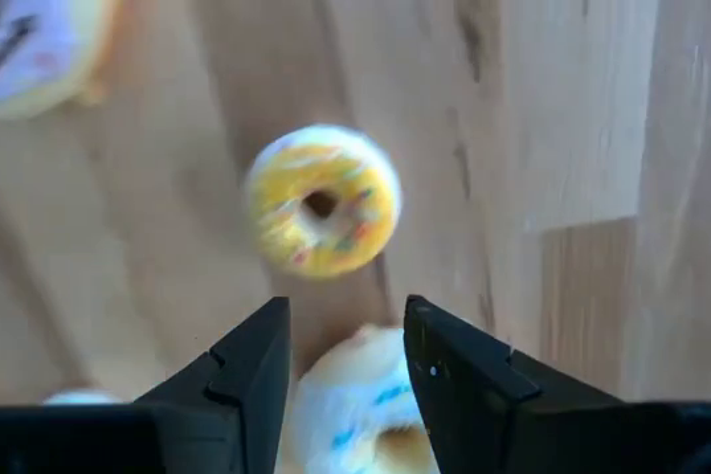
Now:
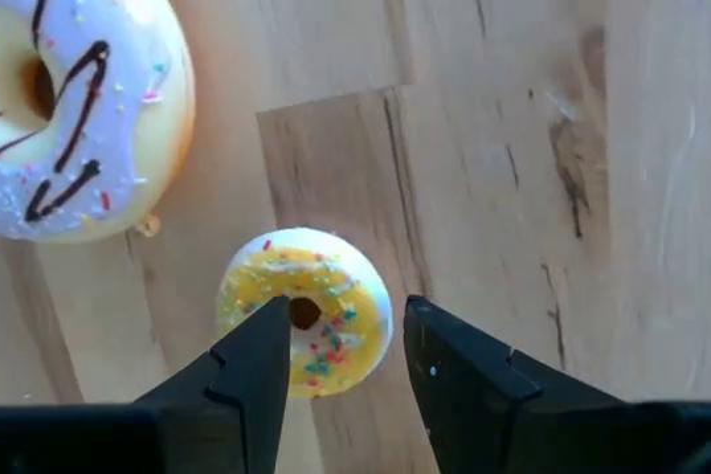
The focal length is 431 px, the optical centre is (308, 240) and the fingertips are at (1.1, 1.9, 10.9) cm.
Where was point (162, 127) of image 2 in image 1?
out of view
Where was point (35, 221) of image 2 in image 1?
out of view
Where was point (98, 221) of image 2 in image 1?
[39, 86]
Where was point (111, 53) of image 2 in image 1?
out of view
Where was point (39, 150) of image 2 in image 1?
out of view
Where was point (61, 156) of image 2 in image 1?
out of view
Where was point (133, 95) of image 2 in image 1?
out of view
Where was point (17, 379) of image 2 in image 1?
out of view
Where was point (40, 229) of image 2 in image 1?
out of view
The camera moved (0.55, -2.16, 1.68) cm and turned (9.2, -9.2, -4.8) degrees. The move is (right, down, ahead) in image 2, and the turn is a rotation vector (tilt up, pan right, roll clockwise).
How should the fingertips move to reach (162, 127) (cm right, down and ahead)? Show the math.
Match in image 1: out of view, so can't triangulate
Estimated depth ≈ 10.6 cm
Right of the camera = (x − centre x) × depth ÷ focal length = (162 − 308) × 10.6 ÷ 431 = -3.6 cm
Down from the camera = (y − centre y) × depth ÷ focal length = (127 − 240) × 10.6 ÷ 431 = -2.8 cm
From the fingertips = (right, down, depth) − fingertips = (-3.6, -2.8, 10.6) − (1.1, 1.9, 10.9) = (-4.7, -4.7, -0.3) cm
Between the fingers? no
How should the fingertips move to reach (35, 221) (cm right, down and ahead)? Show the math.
Match in image 1: out of view, so can't triangulate
Estimated depth ≈ 11.1 cm
Right of the camera = (x − centre x) × depth ÷ focal length = (35 − 308) × 11.1 ÷ 431 = -7.0 cm
Down from the camera = (y − centre y) × depth ÷ focal length = (221 − 240) × 11.1 ÷ 431 = -0.5 cm
From the fingertips = (right, down, depth) − fingertips = (-7.0, -0.5, 11.1) − (1.1, 1.9, 10.9) = (-8.1, -2.4, 0.2) cm
Between the fingers? no
